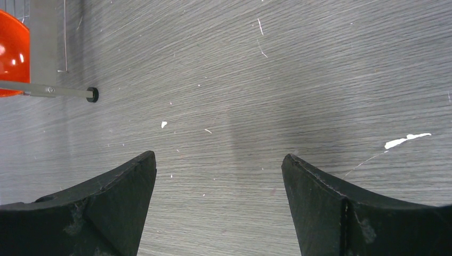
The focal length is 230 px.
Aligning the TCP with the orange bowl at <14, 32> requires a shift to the left.
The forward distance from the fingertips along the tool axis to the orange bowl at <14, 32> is 20.9 centimeters.
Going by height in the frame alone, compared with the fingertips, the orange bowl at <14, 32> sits higher.
